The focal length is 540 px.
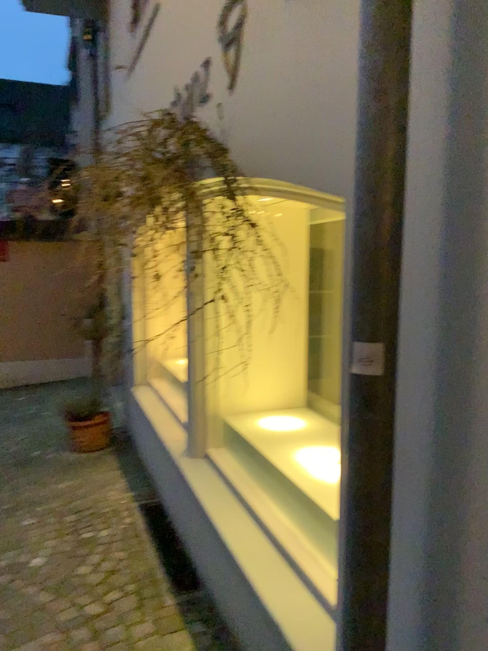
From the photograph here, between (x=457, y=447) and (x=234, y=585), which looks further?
(x=234, y=585)

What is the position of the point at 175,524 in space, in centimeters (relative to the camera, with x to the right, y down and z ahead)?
(-37, 113, 295)

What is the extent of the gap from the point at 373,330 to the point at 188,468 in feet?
6.60

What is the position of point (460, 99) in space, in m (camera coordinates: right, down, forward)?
(0.34, -0.34, 0.84)

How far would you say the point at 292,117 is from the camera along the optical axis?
1432 mm

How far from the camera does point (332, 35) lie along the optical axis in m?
1.20

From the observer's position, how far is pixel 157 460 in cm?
321

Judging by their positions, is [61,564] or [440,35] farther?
[61,564]

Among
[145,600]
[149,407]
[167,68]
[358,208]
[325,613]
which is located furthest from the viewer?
[149,407]

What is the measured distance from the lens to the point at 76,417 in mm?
4605

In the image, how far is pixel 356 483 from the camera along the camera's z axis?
2.86 feet

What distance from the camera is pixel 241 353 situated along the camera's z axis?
2715mm

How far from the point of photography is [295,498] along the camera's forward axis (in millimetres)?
1955

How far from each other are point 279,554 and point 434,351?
1194mm

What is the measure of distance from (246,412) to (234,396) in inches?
4.3

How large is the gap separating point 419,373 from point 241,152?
1.20 meters

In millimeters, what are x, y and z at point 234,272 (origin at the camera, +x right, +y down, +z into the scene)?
(-35, -175, 2045)

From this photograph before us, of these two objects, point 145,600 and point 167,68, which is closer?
point 145,600

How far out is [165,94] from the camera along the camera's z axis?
2.76 metres

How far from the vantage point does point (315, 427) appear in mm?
2443

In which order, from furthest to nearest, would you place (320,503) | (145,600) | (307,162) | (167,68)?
1. (167,68)
2. (145,600)
3. (320,503)
4. (307,162)

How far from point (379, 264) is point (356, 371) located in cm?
17

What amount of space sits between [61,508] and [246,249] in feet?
7.57
